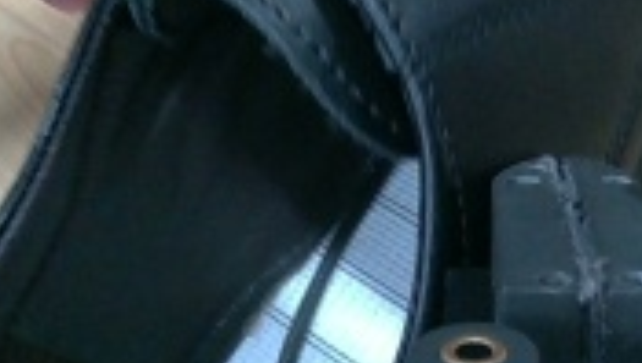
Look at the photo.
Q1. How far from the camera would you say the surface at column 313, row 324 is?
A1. 19.7 centimeters

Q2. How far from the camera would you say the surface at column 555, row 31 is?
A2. 10.6 centimeters

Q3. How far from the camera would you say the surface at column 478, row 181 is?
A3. 10.3 centimeters

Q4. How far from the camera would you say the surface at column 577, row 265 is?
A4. 8.0 centimeters

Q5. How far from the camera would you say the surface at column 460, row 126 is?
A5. 9.9 centimeters

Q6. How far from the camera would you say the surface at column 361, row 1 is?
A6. 9.6 centimeters

